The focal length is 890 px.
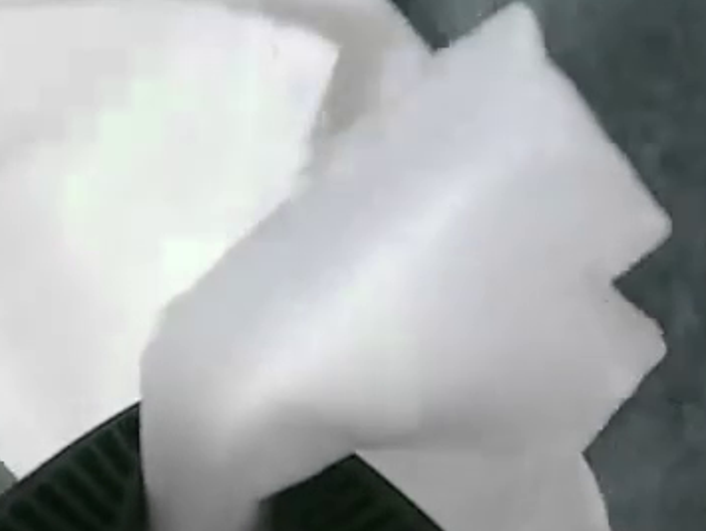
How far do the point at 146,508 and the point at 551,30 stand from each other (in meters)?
0.12

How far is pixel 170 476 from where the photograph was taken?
116 millimetres

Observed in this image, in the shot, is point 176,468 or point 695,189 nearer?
point 176,468

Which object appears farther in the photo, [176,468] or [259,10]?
[259,10]

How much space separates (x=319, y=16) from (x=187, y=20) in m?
0.02

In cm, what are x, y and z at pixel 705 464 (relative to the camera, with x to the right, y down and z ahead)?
(7.7, 4.4, 20.6)

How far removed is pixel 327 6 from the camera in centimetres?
16.1

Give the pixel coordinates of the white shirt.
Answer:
(418, 273)

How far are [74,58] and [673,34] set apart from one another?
11.1 cm

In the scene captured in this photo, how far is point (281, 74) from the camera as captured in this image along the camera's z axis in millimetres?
155

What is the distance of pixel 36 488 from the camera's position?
0.332 ft

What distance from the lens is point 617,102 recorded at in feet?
0.58

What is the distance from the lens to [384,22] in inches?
6.42

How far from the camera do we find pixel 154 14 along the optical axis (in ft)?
0.52

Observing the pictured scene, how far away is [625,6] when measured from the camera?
0.565 feet

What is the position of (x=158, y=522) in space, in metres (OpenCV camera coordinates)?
(-0.025, 0.033, 0.114)
